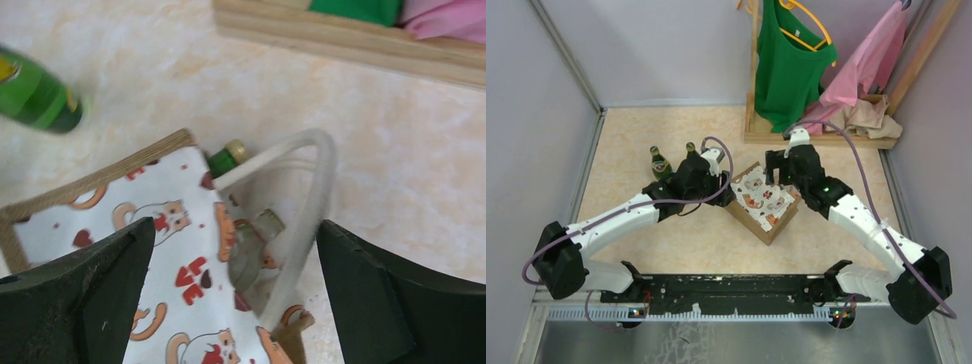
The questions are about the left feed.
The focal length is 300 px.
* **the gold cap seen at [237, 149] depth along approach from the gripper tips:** 5.6 in.
